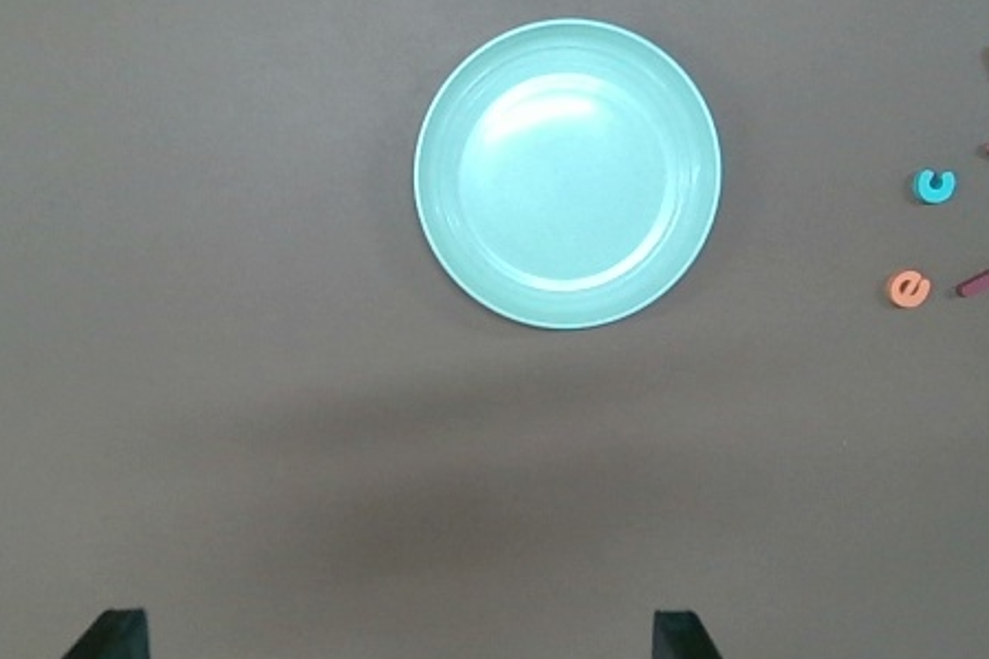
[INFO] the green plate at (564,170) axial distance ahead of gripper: 0.42m
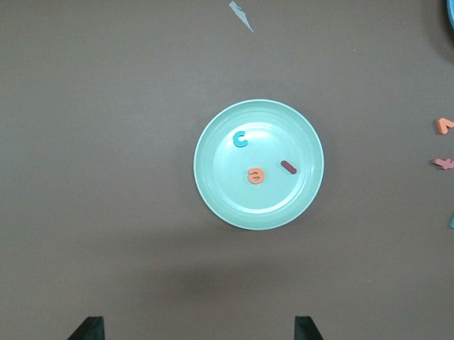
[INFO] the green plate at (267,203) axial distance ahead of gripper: 0.35m
